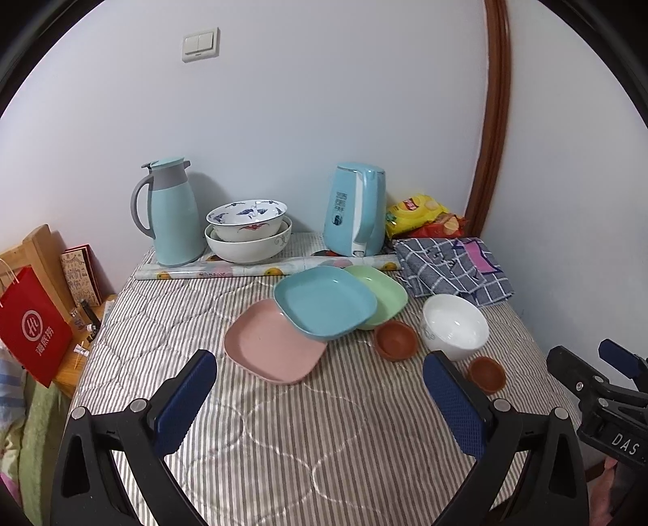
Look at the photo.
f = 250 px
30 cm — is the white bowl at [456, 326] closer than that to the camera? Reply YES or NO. NO
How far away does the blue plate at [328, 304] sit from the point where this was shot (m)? 0.400 m
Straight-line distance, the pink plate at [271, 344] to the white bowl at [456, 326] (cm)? 31.4 cm
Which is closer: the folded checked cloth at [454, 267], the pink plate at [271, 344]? the pink plate
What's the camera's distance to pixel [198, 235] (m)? 0.529 m
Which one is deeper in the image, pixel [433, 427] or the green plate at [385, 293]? the green plate at [385, 293]
